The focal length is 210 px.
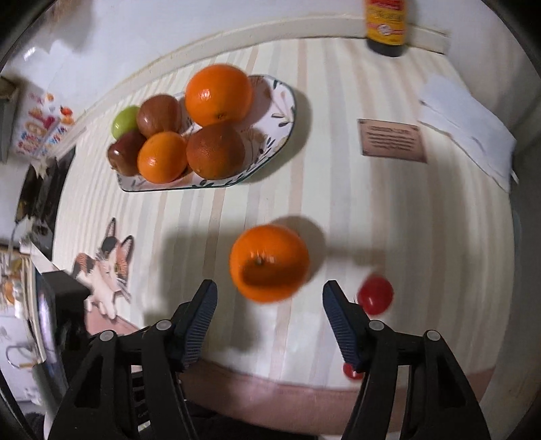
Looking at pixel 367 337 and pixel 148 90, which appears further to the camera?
pixel 148 90

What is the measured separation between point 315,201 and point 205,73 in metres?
0.17

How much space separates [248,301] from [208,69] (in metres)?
0.23

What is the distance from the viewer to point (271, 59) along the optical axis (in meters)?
0.24

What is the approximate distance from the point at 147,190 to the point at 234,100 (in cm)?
14.3

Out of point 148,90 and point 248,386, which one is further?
point 148,90

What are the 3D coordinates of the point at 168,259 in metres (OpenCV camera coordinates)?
(-0.119, 0.034, 0.224)

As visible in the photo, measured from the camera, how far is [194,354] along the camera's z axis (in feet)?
0.25

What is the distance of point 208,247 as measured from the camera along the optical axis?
211mm

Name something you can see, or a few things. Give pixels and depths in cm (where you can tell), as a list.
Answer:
- dark sauce bottle [385,25]
- brown card [392,140]: 17.6 cm
- loose orange [269,262]: 14.2 cm
- patterned plate [280,112]: 19.9 cm

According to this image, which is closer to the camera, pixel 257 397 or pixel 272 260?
pixel 272 260

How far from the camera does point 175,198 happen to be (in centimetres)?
23.6

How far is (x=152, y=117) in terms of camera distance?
203mm

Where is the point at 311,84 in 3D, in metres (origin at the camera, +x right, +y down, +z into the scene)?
(0.053, -0.184, 0.214)

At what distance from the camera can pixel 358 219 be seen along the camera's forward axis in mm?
175

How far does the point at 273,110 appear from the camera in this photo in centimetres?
20.7

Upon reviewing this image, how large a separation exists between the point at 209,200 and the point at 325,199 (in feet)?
0.40

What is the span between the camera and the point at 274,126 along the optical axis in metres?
0.20
